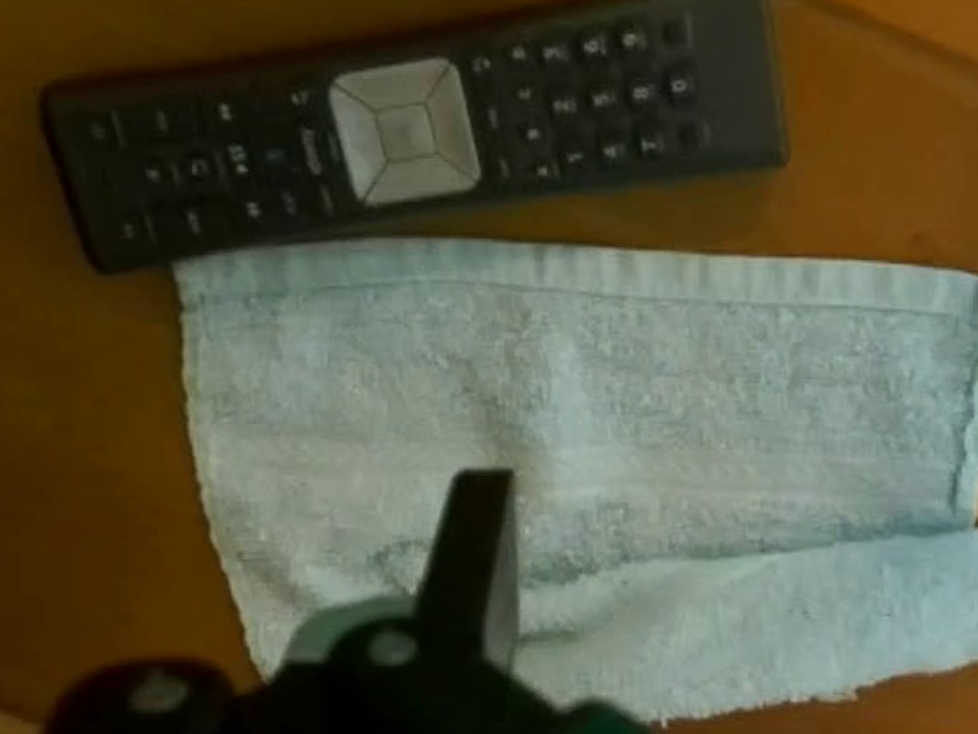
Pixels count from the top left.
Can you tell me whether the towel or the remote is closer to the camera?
remote

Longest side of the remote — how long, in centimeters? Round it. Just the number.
19

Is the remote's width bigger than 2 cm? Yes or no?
Yes.

